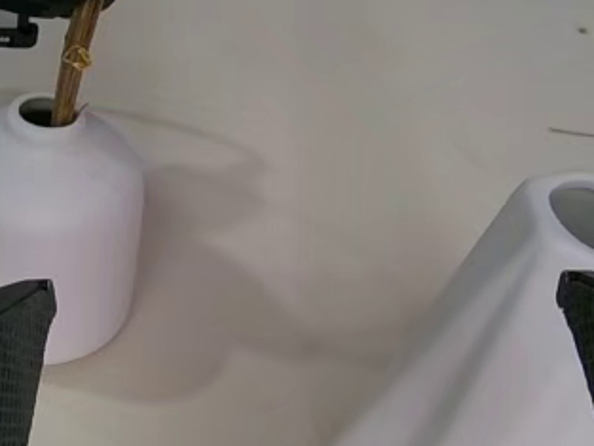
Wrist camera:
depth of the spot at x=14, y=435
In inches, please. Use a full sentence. Seen from the camera, the spot at x=14, y=435 lies at a depth of 3.3 inches.
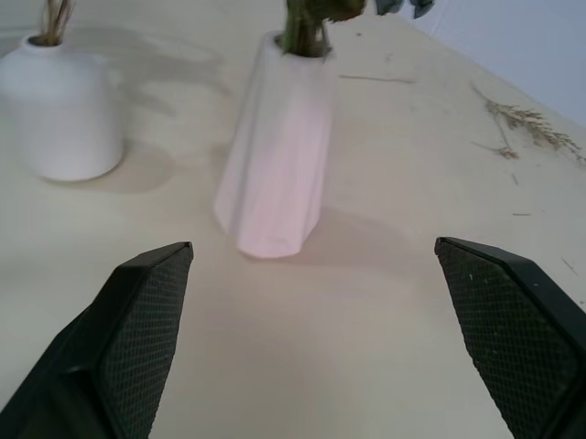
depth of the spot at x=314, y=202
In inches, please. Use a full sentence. Seen from the camera, the spot at x=314, y=202 lies at a depth of 9.7 inches.
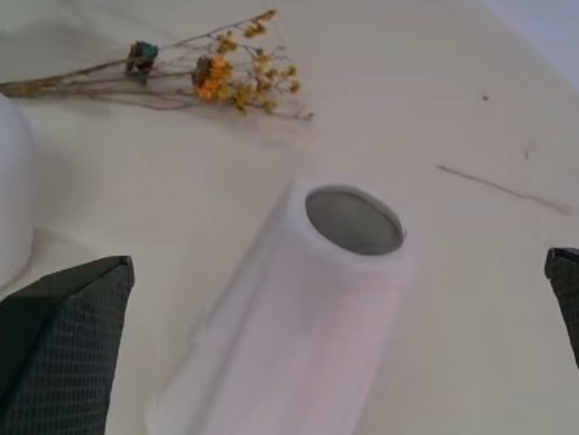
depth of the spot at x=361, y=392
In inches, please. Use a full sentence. Seen from the camera, the spot at x=361, y=392 lies at a depth of 8.2 inches.
